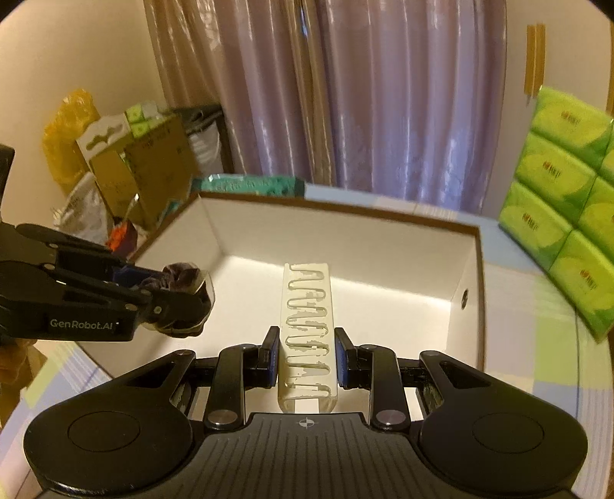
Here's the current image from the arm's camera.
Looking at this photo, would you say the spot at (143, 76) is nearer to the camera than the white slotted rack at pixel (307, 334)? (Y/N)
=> N.
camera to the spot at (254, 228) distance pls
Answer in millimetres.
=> Maybe 362 mm.
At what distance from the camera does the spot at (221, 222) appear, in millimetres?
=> 380 mm, roughly.
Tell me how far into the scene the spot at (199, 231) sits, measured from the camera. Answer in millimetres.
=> Estimated at 376 mm.
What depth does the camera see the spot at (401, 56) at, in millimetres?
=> The spot at (401, 56) sits about 892 mm away.
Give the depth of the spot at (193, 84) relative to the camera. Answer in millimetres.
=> The camera is 1384 mm from the spot at (193, 84).
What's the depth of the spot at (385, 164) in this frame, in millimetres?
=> Estimated at 1320 mm.
